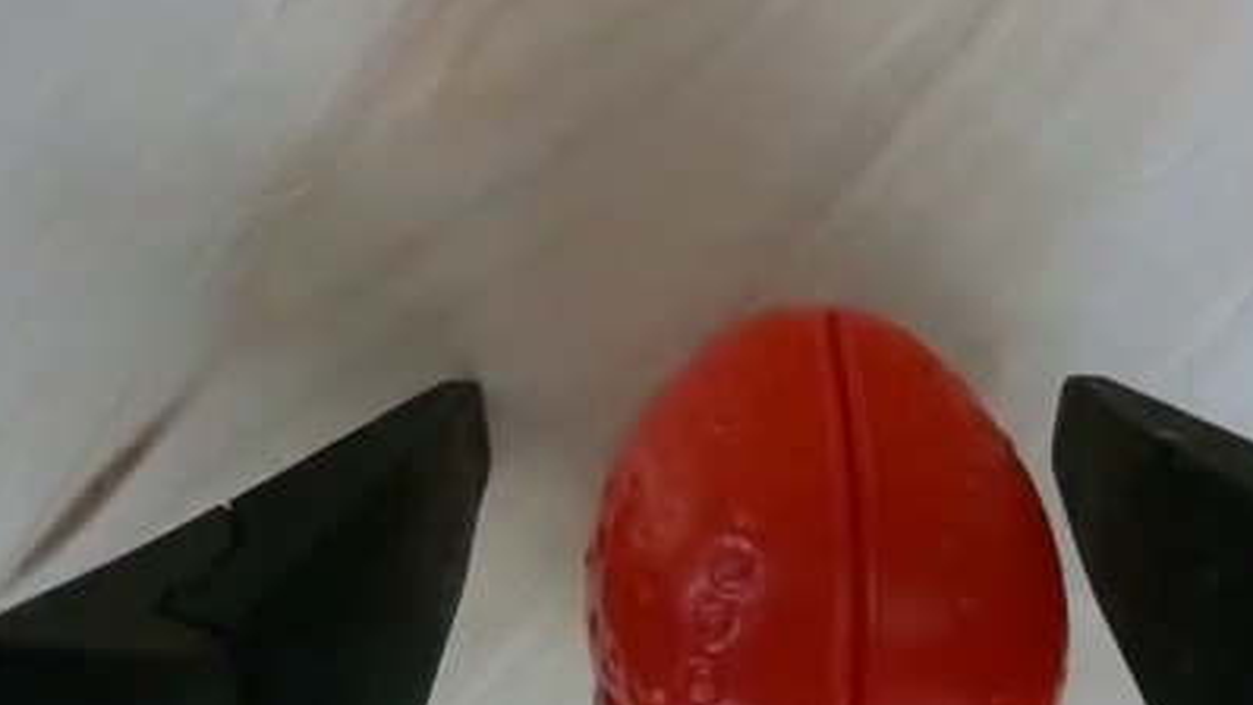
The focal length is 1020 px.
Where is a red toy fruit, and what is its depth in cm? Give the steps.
Pixel: (823, 552)
Edges: (590, 553), (1056, 553)
Size in pixels = 1056 - 590 = 466 px
True size: about 4.2 cm
Depth = focal length * true size / size in pixels = 1020 * 4.2 / 466 = 9.2 cm
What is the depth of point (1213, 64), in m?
0.11
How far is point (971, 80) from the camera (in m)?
0.11
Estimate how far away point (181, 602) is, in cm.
6.1
